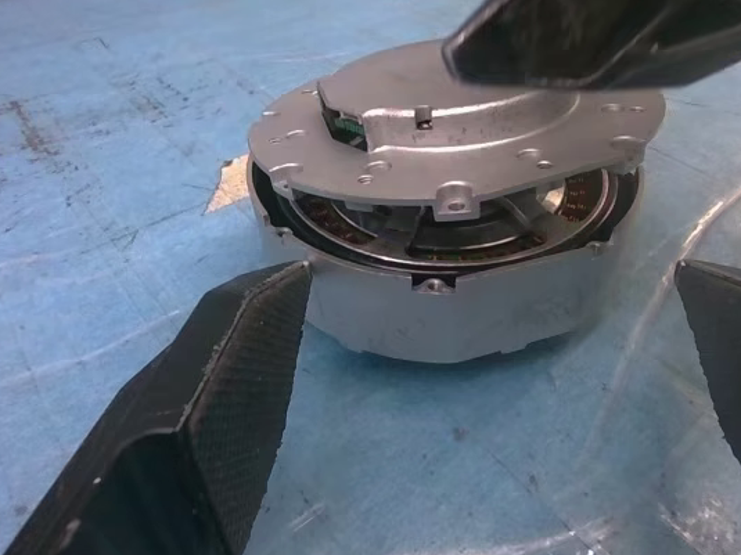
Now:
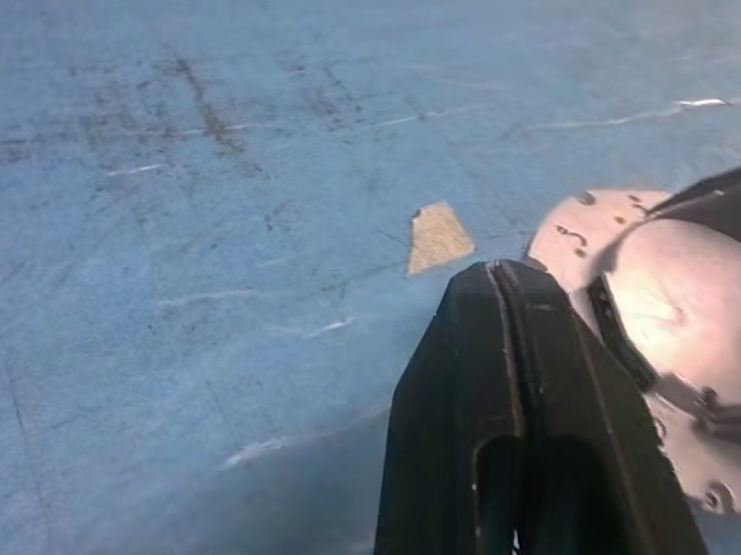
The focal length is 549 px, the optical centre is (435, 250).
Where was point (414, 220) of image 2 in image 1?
[224, 169]
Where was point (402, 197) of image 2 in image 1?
[215, 155]
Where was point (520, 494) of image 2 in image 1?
on the gripper
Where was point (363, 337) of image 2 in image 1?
[146, 270]
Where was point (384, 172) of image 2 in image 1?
[200, 140]
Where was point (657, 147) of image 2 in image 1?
hidden
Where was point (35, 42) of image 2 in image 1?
out of view
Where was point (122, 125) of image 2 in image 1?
out of view
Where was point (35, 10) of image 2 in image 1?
out of view
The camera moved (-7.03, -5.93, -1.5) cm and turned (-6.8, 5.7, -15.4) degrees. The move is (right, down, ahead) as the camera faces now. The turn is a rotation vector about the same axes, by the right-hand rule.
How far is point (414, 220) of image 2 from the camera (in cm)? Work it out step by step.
In image 1: (224, 169)
Lens distortion: small
With the camera's turn undone = (224, 169) rotated by (6.8, -5.7, 15.4) degrees = (192, 31)
Disparity in x = 192 - 414 = -222 px
Pixels from centre = 192 - 435 = -243 px
Depth = (focal length * move right - pixels from centre * move ahead) / disparity = (549 * (-7.03) - (-243) * (-1.5)) / (-222) = (-3859.47 - 364.5) / (-222) = -4223.97 / (-222) = 19.0 cm
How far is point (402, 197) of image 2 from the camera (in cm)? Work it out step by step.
In image 1: (215, 155)
Lens distortion: small
With the camera's turn undone = (215, 155) rotated by (6.8, -5.7, 15.4) degrees = (186, 13)
Disparity in x = 186 - 402 = -216 px
Pixels from centre = 186 - 435 = -249 px
Depth = (focal length * move right - pixels from centre * move ahead) / disparity = (549 * (-7.03) - (-249) * (-1.5)) / (-216) = (-3859.47 - 373.5) / (-216) = -4232.97 / (-216) = 19.6 cm
